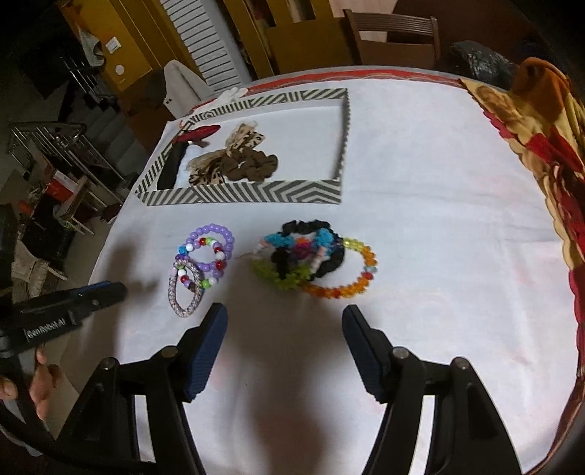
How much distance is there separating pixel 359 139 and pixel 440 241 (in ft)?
0.575

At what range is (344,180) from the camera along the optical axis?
0.240 metres

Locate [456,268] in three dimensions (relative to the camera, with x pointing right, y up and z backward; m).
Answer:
(0.160, -0.017, -0.160)

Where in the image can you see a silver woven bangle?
(185, 288)

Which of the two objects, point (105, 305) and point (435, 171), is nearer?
point (105, 305)

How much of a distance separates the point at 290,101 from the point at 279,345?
375 mm

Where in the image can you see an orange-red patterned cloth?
(541,139)

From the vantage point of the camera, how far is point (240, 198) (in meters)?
0.258

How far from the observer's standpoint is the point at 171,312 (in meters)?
0.224

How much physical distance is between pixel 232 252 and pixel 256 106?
0.295m

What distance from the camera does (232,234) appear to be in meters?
0.248

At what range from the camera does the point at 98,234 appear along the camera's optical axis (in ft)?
6.139

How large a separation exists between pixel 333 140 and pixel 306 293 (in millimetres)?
209

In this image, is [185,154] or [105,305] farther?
[185,154]

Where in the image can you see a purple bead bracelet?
(215, 234)

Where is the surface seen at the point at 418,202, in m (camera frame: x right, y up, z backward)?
(0.144, 0.050, -0.201)

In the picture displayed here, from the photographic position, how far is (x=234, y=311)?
20.5cm

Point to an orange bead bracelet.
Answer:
(343, 288)

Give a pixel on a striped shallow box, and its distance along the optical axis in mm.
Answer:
(255, 192), 238 mm

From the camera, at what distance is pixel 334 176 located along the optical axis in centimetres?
24.3

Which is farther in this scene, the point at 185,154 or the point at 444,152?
the point at 185,154

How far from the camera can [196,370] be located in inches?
2.79
